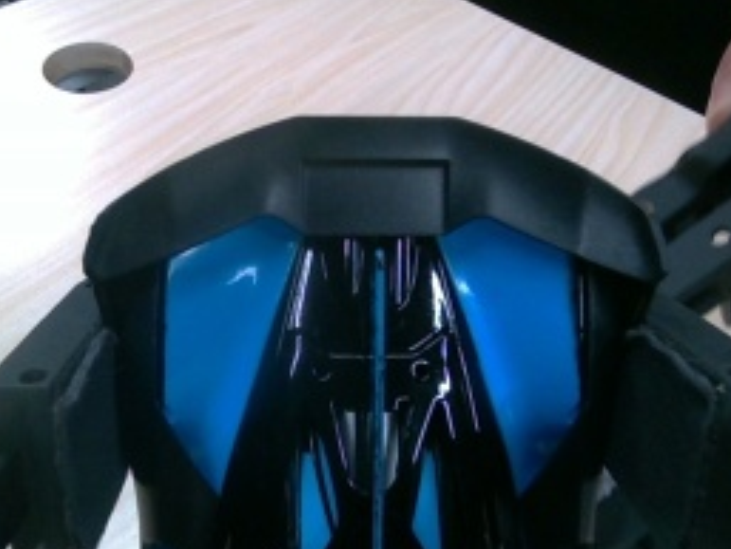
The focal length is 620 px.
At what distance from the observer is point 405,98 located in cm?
36.7

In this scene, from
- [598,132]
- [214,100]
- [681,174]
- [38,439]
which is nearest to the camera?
[38,439]

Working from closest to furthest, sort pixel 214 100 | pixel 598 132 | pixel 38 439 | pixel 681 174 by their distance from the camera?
pixel 38 439 → pixel 681 174 → pixel 214 100 → pixel 598 132

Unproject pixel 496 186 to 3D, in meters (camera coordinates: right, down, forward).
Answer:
(0.015, -0.010, 0.073)

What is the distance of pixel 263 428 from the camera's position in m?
0.077

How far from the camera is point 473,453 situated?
7.8 cm

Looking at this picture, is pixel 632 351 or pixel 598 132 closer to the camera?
pixel 632 351

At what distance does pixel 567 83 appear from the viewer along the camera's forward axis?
40.8cm

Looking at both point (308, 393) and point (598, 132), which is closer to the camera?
point (308, 393)

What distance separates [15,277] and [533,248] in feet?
0.766

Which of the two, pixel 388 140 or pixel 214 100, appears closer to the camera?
pixel 388 140

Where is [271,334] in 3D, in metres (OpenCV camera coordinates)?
(-0.012, 0.007, 0.075)

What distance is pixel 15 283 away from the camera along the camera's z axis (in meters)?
0.239

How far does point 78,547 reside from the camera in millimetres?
69

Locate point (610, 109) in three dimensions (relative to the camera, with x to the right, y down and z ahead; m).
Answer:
(0.150, -0.102, 0.398)

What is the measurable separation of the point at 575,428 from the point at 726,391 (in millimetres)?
19

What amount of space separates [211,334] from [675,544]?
5.6cm

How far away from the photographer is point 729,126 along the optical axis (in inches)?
5.38

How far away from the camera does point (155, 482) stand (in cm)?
7.9

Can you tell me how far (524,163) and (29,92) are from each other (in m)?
0.321

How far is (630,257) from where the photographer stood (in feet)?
0.247

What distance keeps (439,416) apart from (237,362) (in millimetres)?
26
